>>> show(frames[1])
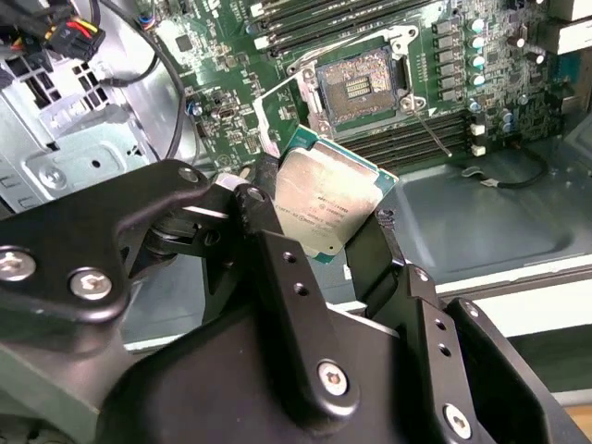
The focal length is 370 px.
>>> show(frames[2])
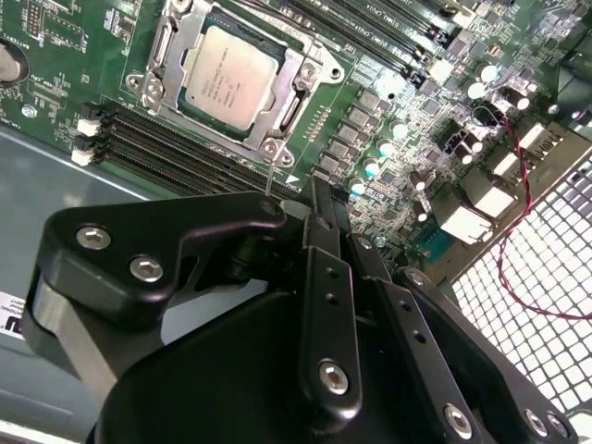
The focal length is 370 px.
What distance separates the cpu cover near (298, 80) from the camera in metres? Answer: I'd estimate 0.189 m.
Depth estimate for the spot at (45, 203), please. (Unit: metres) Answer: Close to 0.195 m.
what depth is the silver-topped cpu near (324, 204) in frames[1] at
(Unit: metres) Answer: Looks like 0.147 m.
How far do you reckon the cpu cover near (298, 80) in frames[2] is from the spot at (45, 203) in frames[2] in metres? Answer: About 0.149 m.
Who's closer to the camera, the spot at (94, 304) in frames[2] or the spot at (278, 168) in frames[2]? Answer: The spot at (94, 304) in frames[2].
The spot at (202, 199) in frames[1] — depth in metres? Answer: Estimated at 0.107 m.
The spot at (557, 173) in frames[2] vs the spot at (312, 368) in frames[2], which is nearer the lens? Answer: The spot at (312, 368) in frames[2], I think.
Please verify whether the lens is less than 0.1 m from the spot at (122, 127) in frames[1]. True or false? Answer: false
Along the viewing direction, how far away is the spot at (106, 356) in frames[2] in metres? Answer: Looks like 0.062 m.
